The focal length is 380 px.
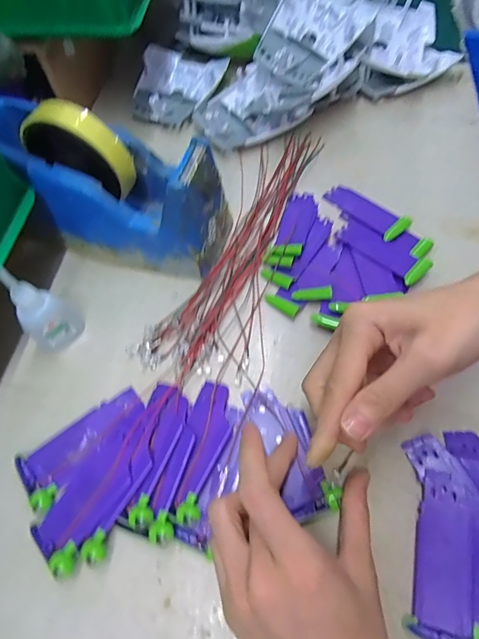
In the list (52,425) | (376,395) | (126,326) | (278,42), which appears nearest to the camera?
(376,395)

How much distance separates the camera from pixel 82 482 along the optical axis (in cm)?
25.1

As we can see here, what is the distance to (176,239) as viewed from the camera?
292 mm

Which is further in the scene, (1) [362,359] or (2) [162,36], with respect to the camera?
(2) [162,36]

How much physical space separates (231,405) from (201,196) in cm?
15.4

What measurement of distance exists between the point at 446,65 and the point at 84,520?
1.801 feet

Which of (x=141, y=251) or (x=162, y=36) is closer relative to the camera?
(x=141, y=251)

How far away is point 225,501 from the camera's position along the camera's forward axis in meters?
0.219

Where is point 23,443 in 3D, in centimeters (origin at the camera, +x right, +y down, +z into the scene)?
(-14.8, 8.5, 26.3)

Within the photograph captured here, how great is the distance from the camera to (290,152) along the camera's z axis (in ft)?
1.275

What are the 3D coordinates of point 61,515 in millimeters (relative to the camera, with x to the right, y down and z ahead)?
(-112, 123, 241)

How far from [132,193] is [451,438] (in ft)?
1.045

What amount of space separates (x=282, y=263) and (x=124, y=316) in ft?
0.455

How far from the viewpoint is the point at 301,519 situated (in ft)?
0.773

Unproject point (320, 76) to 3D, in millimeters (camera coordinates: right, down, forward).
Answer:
(82, -248, 390)

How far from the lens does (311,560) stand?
0.180 metres

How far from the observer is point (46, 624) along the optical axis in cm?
22.2

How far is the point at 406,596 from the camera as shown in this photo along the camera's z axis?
0.725 feet

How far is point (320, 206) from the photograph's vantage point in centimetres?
35.1

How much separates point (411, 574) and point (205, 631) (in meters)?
0.124

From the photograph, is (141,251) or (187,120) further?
(187,120)

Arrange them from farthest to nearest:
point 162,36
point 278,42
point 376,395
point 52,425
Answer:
point 162,36 → point 278,42 → point 52,425 → point 376,395

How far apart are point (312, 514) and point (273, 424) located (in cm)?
6.0
